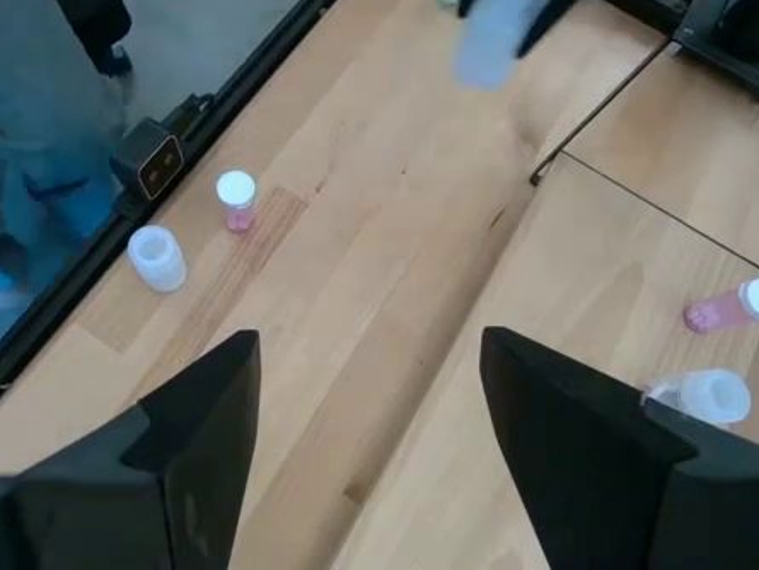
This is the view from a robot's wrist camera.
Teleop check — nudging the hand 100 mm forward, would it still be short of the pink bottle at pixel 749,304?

Yep.

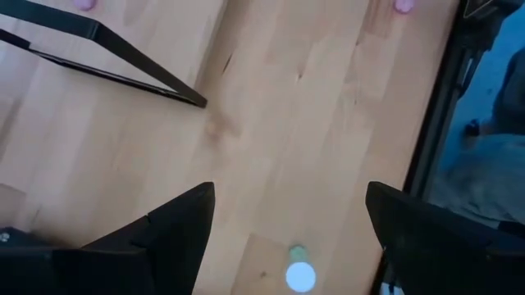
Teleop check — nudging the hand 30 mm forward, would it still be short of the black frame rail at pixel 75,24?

Yep.

